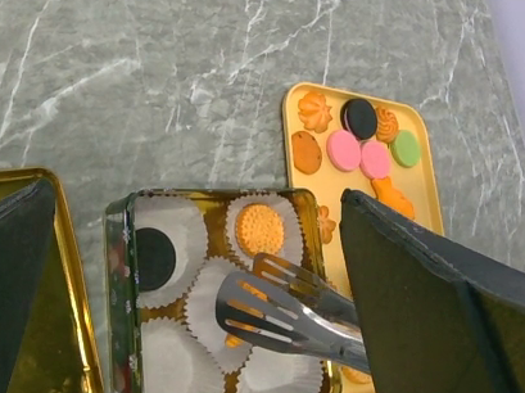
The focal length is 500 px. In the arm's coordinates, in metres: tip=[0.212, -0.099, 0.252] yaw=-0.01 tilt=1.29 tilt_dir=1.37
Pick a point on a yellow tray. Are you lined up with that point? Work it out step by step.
Yellow tray: at (55, 385)
Where the gripper would land if lowered vertically: (16, 266)
Error right in the image ~ 0.036 m
Error up in the image ~ -0.076 m
Image right, in the arm's axes = (cos(yaw), sin(yaw)) = (cos(-0.01), sin(-0.01)) = (1.000, -0.010)
Image up, in the arm's axes = (-sin(yaw), cos(yaw)) = (0.010, 1.000)
Move = error right * image right + error up * image up = 0.036 * (1.000, -0.010) + (-0.076) * (0.010, 1.000) = (0.035, -0.076) m
New position = tip + move = (0.212, -0.099) + (0.035, -0.076) = (0.247, -0.175) m
Distance to move = sqrt(0.035**2 + (-0.076)**2) = 0.084 m
Lined up (within 0.02 m)? 0.084 >= 0.02, so no
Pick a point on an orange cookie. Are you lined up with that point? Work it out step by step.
Orange cookie: at (307, 153)
Where the gripper would land if lowered vertically: (16, 266)
Error right in the image ~ 0.258 m
Error up in the image ~ 0.127 m
Image right, in the arm's axes = (cos(yaw), sin(yaw)) = (cos(-0.01), sin(-0.01)) = (1.000, -0.010)
Image up, in the arm's axes = (-sin(yaw), cos(yaw)) = (0.010, 1.000)
Move = error right * image right + error up * image up = 0.258 * (1.000, -0.010) + 0.127 * (0.010, 1.000) = (0.259, 0.124) m
New position = tip + move = (0.212, -0.099) + (0.259, 0.124) = (0.471, 0.025) m
Distance to move = sqrt(0.259**2 + 0.124**2) = 0.287 m
Lined up (within 0.02 m)? 0.287 >= 0.02, so no
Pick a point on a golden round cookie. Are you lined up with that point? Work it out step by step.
Golden round cookie: at (261, 230)
Where the gripper would land if lowered vertically: (16, 266)
Error right in the image ~ 0.194 m
Error up in the image ~ 0.042 m
Image right, in the arm's axes = (cos(yaw), sin(yaw)) = (cos(-0.01), sin(-0.01)) = (1.000, -0.010)
Image up, in the arm's axes = (-sin(yaw), cos(yaw)) = (0.010, 1.000)
Move = error right * image right + error up * image up = 0.194 * (1.000, -0.010) + 0.042 * (0.010, 1.000) = (0.194, 0.040) m
New position = tip + move = (0.212, -0.099) + (0.194, 0.040) = (0.406, -0.059) m
Distance to move = sqrt(0.194**2 + 0.040**2) = 0.198 m
Lined up (within 0.02 m)? 0.198 >= 0.02, so no
